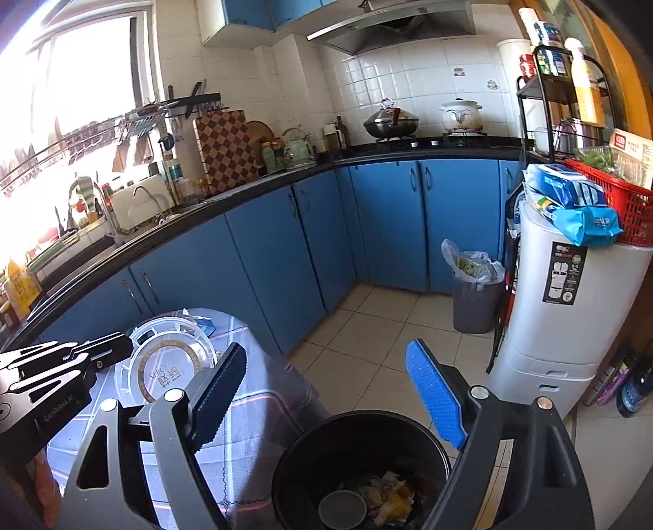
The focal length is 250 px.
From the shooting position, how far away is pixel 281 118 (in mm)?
1506

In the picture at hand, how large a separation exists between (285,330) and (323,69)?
1826 mm

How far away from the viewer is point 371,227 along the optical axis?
4.352 feet

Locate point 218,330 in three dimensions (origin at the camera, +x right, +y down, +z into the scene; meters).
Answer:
(-0.204, 0.103, 0.440)

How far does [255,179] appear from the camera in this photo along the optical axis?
4.260ft

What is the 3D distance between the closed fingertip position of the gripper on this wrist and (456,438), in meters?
0.082

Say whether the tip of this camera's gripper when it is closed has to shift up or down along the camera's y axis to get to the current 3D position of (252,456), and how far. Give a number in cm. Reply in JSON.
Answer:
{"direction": "down", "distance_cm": 16.2}

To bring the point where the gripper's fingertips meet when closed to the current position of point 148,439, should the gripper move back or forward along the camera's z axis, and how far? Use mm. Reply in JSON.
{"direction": "back", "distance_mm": 70}

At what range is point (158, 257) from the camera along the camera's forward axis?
0.622 m

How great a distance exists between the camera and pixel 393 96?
4.263 feet

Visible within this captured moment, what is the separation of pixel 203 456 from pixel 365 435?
0.788 ft

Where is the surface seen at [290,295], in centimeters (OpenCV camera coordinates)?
(-16.1, 8.3, 111.9)

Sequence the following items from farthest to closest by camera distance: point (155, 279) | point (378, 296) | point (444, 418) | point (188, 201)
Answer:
point (378, 296)
point (188, 201)
point (155, 279)
point (444, 418)

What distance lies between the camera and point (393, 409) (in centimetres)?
81.4

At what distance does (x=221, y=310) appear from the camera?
0.832 metres

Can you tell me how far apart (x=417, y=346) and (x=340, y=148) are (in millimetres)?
1699

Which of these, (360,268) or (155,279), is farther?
(360,268)

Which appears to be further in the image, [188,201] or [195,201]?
[188,201]

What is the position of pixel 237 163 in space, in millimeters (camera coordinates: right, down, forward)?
(-474, -607, 1190)

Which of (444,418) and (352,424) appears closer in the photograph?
(444,418)

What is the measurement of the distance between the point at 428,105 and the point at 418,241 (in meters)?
0.912

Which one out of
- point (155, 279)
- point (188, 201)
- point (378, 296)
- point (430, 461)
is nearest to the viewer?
point (430, 461)

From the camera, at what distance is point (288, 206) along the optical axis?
103.6 cm

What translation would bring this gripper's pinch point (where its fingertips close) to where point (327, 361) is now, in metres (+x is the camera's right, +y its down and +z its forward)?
(0.005, 0.351, 0.973)

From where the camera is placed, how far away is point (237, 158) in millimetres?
1179

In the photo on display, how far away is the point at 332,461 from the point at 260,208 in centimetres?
85.6

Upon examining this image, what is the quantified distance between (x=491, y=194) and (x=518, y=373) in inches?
30.11
